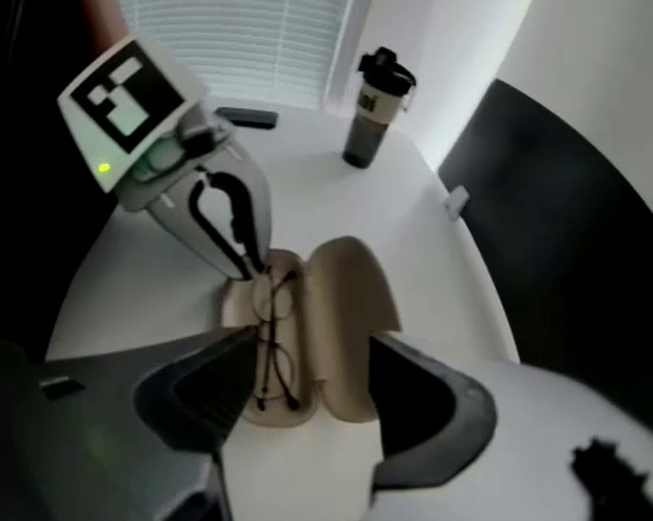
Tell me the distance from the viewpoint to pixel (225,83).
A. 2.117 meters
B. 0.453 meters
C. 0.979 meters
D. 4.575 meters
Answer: B
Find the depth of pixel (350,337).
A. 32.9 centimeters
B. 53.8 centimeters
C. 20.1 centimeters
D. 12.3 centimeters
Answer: C
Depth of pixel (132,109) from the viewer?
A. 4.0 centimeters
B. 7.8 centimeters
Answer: B
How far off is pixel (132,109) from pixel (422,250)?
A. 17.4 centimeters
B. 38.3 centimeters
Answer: B
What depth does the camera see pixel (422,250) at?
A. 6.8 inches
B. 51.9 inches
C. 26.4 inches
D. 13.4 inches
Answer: D
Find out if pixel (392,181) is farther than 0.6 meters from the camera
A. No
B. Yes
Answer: A
